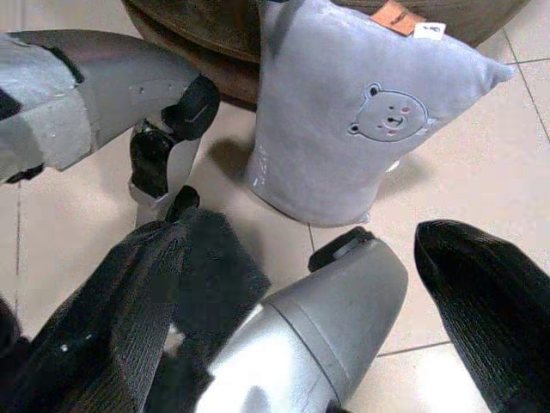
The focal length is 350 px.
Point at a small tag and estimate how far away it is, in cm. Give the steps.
Pixel: (424, 30)
Edge pixels: (415, 29), (444, 32)
Apparent size = sqrt((444 - 415)^2 + (32 - 29)^2) = 29 px
True size: about 3.0 cm
Depth = focal length * true size / apparent size = 350 * 3.0 / 29 = 36.2 cm
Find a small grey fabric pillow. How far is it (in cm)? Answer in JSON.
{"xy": [356, 94], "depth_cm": 39.0}
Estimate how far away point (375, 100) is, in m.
0.387
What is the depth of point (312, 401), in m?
0.171
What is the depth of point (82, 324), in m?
0.059
